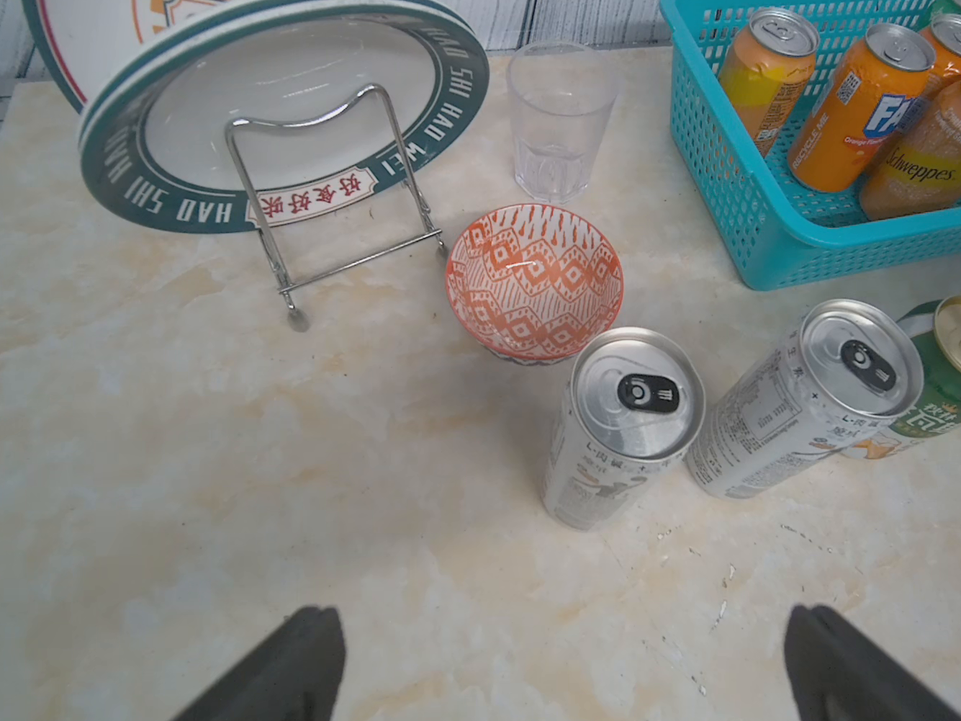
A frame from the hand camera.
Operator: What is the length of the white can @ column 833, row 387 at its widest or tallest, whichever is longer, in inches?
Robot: 5.4in
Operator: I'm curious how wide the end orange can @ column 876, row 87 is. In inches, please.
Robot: 2.3in
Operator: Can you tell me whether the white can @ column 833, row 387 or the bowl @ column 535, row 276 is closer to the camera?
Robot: the white can
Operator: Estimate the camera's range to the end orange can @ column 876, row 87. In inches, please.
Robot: 14.1in
